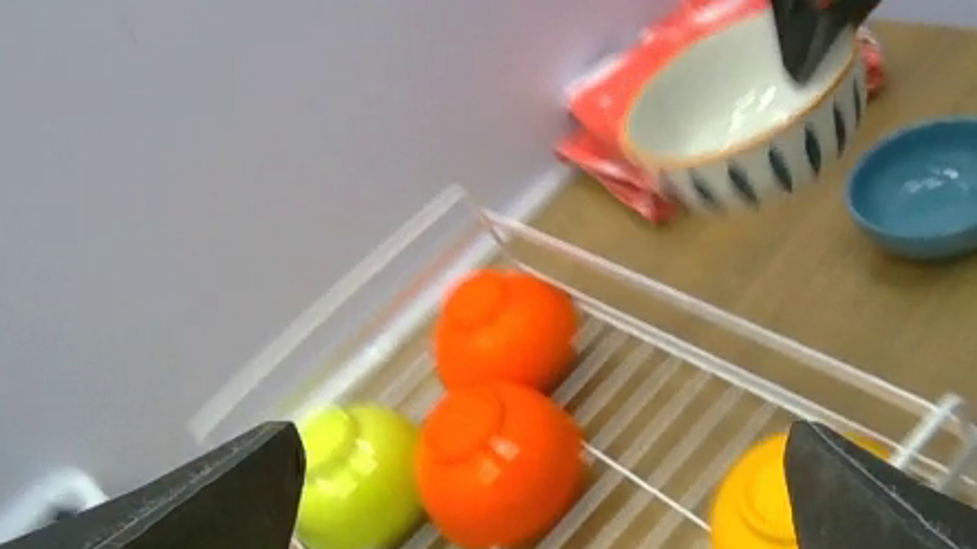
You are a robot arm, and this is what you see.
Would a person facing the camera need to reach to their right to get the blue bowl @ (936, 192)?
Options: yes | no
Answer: no
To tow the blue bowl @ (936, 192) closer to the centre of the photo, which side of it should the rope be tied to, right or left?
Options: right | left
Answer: left
